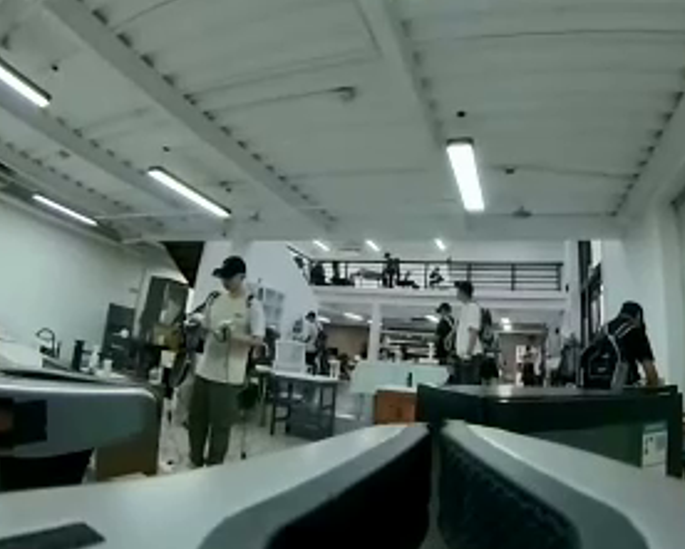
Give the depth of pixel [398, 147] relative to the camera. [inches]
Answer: Somewhere near 121.8 inches.
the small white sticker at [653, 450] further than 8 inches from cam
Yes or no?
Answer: Yes.
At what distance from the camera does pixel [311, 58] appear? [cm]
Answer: That's 225.9 centimeters.
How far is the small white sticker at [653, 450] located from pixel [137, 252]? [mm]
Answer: That's roughly 6472 millimeters.
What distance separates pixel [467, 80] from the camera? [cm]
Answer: Approximately 215.6 centimeters.
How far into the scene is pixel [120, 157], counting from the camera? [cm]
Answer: It's roughly 418.6 centimeters from the lens.
